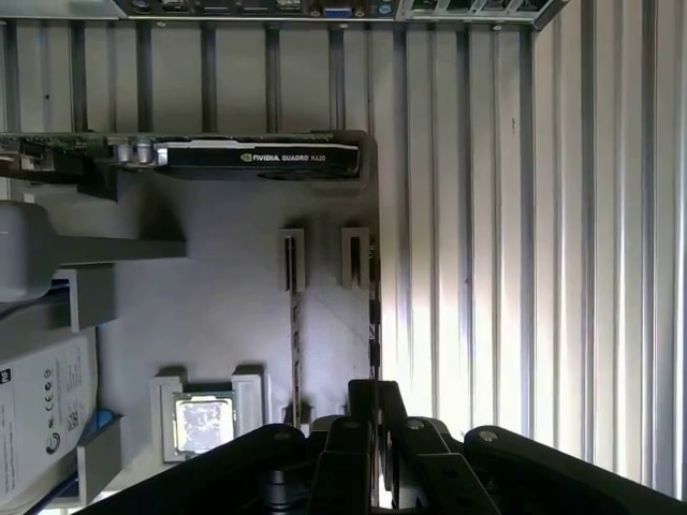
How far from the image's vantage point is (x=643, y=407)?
277mm

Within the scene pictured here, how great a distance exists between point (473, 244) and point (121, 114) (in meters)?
0.230

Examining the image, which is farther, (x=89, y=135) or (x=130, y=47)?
(x=130, y=47)

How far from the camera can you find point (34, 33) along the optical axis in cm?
25.2

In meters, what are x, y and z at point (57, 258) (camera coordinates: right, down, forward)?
(-0.091, -0.001, 0.134)

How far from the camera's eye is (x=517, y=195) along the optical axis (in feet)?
0.876

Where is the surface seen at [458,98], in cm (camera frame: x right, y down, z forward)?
(7.1, -10.2, 26.2)

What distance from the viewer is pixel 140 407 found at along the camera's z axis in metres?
0.258

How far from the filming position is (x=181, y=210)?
25.3 cm

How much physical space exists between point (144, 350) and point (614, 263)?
30.1 cm

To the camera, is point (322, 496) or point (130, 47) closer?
point (322, 496)

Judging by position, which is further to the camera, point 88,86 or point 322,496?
point 88,86

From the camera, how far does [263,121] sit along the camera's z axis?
0.258 metres

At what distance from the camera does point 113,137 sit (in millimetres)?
177

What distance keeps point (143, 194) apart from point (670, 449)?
0.375 metres

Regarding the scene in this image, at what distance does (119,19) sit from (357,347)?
0.245m

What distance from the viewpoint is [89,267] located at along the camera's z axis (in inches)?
9.13

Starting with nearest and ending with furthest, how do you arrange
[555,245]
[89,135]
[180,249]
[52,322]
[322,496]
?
1. [322,496]
2. [89,135]
3. [52,322]
4. [180,249]
5. [555,245]

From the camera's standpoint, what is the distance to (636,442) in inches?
10.92

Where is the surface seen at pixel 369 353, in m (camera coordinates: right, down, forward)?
(0.016, 0.057, 0.264)

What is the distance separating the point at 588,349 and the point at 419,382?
0.113 metres

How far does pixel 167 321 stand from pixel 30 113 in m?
0.151

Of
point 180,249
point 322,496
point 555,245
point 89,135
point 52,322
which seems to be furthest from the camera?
point 555,245
